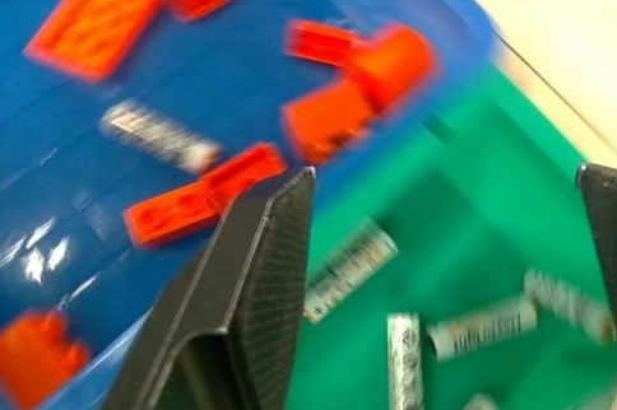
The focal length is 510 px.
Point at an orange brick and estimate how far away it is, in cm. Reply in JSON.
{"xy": [180, 212], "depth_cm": 19.8}
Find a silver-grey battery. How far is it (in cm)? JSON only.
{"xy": [467, 332], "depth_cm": 20.3}
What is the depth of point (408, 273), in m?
0.210
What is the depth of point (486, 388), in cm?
19.8
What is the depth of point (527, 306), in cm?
20.7
